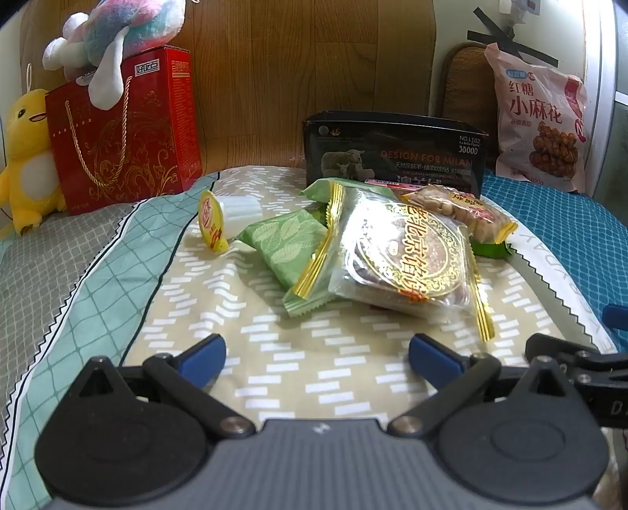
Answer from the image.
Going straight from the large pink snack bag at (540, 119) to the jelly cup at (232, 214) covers 44 centimeters.
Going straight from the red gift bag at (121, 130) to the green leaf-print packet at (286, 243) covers 27 centimeters.
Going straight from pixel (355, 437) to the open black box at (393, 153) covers 27 centimeters.
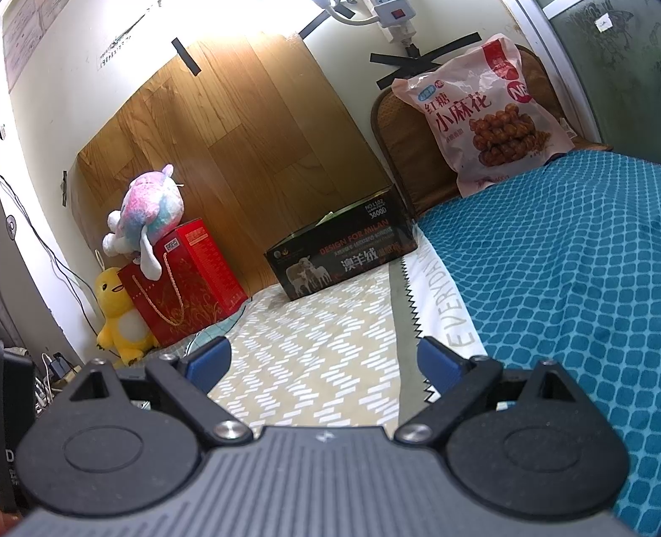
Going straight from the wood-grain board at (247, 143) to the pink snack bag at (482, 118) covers 39 centimeters.
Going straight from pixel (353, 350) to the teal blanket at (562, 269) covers 17 centimeters.
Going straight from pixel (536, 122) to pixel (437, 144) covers 17 centimeters.
